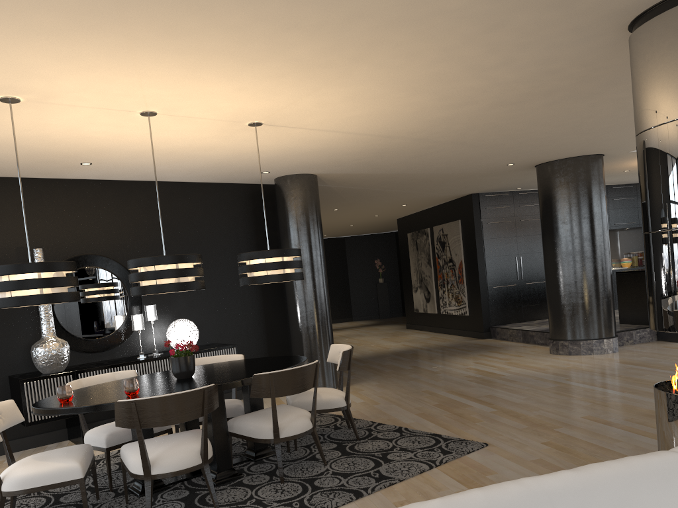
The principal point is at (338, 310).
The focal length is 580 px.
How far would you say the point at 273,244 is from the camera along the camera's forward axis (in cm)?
773

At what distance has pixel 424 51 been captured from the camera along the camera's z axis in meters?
3.61

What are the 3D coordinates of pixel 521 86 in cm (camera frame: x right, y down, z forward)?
(142, -173, 454)

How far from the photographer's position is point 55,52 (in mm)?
3100

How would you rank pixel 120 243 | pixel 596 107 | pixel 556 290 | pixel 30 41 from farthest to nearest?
pixel 556 290
pixel 120 243
pixel 596 107
pixel 30 41

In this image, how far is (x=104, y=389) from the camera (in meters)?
4.22

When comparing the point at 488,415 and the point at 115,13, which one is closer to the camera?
the point at 115,13

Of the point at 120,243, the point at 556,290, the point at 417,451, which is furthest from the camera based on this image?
the point at 556,290

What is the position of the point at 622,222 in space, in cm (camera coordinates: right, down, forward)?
(570, -176, 1177)

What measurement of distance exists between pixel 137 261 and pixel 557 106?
12.6 feet

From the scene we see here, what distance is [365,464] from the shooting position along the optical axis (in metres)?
4.30

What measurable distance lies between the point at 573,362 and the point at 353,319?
11.5 meters

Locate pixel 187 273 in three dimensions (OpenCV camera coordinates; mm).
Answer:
(-1078, -259, 4147)

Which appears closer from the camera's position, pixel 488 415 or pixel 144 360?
pixel 488 415

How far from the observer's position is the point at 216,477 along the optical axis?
419 cm

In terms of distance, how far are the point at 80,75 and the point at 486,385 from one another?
5.16 m

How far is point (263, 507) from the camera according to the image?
3.65 metres

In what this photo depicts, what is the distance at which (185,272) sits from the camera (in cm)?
414

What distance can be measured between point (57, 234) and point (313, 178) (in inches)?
119

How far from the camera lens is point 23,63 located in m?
3.20

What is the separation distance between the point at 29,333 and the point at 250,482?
3220 mm

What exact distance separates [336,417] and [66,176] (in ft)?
12.3
